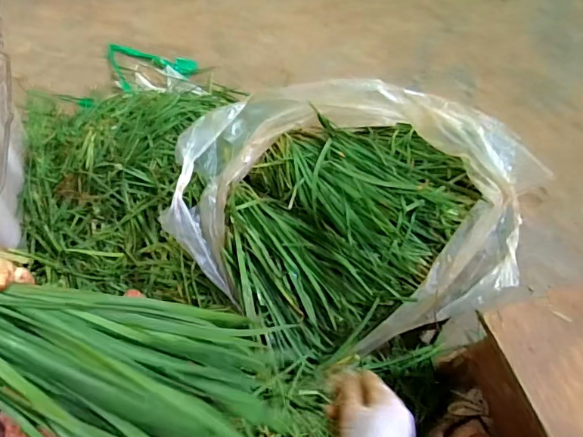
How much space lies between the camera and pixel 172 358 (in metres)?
0.324

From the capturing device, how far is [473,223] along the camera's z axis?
73.8 cm

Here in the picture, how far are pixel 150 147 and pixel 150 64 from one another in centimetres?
43.0

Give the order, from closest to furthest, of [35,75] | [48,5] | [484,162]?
[484,162] < [35,75] < [48,5]

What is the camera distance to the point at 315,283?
30.90 inches

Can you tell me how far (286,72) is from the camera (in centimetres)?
121.7

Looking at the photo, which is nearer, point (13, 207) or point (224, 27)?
point (13, 207)

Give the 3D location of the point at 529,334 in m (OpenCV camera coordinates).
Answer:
(0.307, 0.150, 0.611)

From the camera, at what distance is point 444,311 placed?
74.6cm

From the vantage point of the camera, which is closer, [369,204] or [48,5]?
[369,204]

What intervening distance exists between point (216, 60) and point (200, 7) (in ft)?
0.767

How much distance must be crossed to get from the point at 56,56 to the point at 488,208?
112.7 centimetres

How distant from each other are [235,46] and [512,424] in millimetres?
1104

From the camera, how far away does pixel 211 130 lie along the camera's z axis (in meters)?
0.777

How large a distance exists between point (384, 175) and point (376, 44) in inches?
25.76

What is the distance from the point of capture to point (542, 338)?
604 mm

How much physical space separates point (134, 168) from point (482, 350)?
672 millimetres

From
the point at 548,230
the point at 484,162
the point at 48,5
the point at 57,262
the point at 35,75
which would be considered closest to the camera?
the point at 484,162

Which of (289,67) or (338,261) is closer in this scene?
(338,261)

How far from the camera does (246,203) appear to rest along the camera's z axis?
820 mm

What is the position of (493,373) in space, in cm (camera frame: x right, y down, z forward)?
(28.3, 21.9, 66.1)

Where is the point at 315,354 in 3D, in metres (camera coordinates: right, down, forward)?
(0.040, 0.232, 0.769)

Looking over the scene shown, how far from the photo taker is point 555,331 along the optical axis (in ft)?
2.005
